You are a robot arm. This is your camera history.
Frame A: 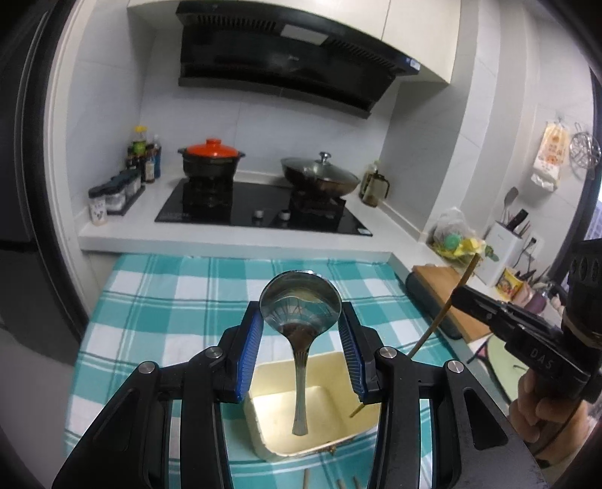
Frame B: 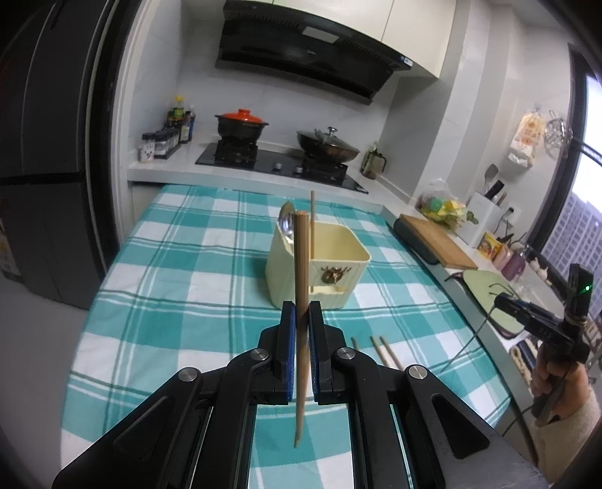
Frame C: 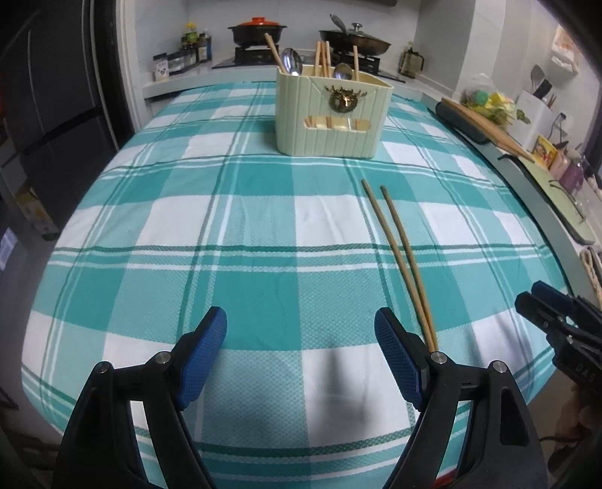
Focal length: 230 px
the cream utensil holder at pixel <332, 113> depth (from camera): 10.7in
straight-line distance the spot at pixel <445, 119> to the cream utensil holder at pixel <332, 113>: 21.7in
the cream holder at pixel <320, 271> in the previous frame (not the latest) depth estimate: 14.7in
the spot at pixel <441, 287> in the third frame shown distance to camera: 8.0in
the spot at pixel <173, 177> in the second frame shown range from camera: 27.2in
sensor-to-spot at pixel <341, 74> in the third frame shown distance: 12.2in
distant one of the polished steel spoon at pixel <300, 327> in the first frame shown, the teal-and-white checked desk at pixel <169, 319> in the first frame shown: The teal-and-white checked desk
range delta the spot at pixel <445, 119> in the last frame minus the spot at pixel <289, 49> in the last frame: 10.6in
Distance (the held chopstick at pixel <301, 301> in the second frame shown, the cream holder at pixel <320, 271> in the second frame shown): 10.6in
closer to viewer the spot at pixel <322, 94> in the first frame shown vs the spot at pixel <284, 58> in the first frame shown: The spot at pixel <284, 58> in the first frame shown
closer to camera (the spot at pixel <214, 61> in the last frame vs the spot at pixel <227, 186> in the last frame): The spot at pixel <227, 186> in the last frame
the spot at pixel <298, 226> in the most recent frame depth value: 9.4in
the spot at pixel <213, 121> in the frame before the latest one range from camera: 42.8in
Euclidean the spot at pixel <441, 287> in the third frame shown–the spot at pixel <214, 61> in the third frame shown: 48.8in
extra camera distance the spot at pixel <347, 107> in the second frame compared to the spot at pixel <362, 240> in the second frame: 17.9in
